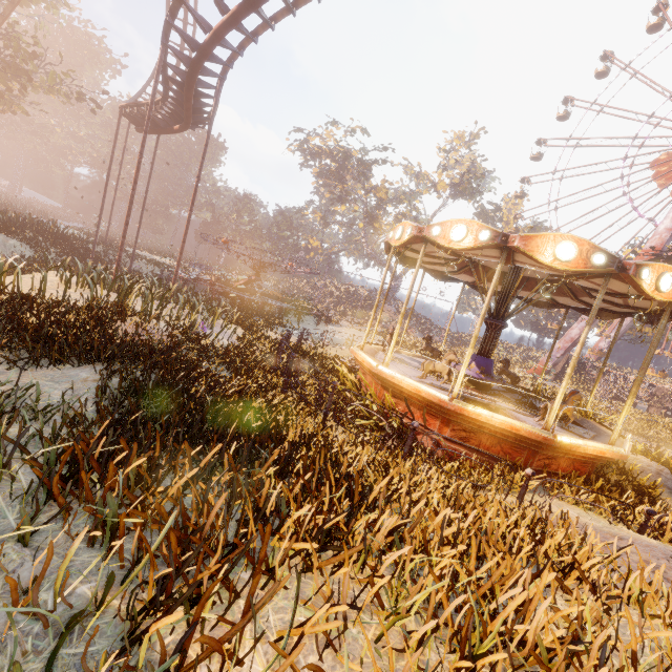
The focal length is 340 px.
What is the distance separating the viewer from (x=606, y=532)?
5.13 metres

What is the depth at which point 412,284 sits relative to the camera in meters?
8.33

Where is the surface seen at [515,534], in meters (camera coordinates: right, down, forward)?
(1.96, 2.18, 3.68)

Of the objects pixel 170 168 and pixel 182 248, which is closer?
pixel 182 248

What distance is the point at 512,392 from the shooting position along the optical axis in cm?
1103

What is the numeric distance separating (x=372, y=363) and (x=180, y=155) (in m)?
82.9

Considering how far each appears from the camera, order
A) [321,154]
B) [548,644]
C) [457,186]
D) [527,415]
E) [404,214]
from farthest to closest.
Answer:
[457,186], [404,214], [321,154], [527,415], [548,644]

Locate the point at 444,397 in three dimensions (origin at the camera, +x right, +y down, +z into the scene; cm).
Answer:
(233, 132, 721)

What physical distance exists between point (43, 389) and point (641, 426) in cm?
2910

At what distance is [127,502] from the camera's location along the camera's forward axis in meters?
2.44

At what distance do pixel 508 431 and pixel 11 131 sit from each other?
82.6 m

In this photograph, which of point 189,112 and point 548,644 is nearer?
point 548,644

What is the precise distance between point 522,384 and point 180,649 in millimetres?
34381

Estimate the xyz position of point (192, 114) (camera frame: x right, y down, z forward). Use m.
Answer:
(-6.93, -10.69, 16.25)

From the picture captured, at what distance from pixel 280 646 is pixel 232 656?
22 centimetres

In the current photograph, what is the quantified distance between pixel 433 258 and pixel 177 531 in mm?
9732

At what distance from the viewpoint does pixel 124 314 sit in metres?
7.47

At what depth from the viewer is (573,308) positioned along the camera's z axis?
12.1m

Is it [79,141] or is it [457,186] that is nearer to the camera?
[457,186]

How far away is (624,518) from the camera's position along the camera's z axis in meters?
5.54

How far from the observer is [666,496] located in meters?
8.04

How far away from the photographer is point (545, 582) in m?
2.10

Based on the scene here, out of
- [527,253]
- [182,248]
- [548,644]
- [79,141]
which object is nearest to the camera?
[548,644]
